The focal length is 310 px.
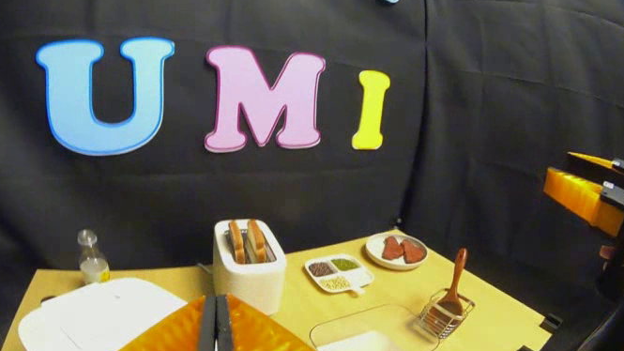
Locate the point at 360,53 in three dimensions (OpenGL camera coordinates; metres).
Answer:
(0.192, 0.452, -0.942)

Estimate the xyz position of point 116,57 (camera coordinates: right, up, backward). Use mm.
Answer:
(-421, 308, -522)

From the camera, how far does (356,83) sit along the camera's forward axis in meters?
0.953

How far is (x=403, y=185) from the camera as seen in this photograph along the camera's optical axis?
1229mm

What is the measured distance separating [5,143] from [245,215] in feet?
2.215

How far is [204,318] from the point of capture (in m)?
0.112

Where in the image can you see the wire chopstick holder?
(445, 317)

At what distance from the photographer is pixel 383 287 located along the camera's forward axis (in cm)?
74.4

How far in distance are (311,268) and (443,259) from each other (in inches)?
18.27

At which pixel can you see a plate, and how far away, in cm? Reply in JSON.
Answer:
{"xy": [397, 249], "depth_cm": 91.5}

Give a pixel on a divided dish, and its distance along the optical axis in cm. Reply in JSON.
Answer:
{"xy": [340, 271], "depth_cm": 78.0}

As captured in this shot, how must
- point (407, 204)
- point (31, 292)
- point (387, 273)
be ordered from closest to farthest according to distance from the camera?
1. point (31, 292)
2. point (387, 273)
3. point (407, 204)

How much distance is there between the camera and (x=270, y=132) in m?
0.809

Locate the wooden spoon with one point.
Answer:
(454,282)

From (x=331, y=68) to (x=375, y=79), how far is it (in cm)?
20.5

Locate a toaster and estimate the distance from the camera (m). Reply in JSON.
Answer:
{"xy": [253, 272], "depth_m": 0.522}

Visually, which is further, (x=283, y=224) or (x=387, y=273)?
(x=283, y=224)

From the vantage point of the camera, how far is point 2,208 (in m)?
0.422

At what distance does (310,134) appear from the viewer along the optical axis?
88.6cm

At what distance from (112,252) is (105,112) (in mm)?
415

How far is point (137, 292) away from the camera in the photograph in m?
0.368

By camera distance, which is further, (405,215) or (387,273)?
(405,215)

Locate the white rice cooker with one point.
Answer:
(94, 319)
